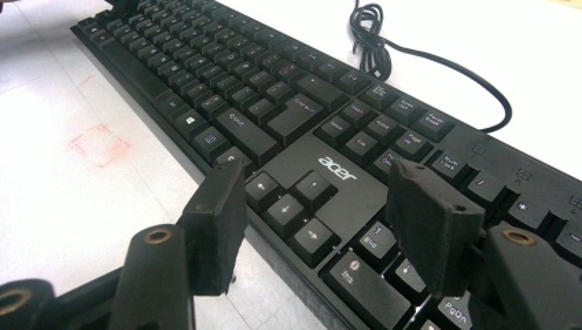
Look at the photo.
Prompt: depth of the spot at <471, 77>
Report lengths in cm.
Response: 15.9 centimetres

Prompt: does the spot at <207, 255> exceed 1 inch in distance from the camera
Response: Yes

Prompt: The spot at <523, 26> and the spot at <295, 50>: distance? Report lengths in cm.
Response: 21.9 centimetres

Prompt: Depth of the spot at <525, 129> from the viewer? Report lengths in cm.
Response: 19.5 centimetres

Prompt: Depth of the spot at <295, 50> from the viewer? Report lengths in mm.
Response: 226 millimetres

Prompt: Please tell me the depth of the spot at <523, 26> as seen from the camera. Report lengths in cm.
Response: 27.3 centimetres

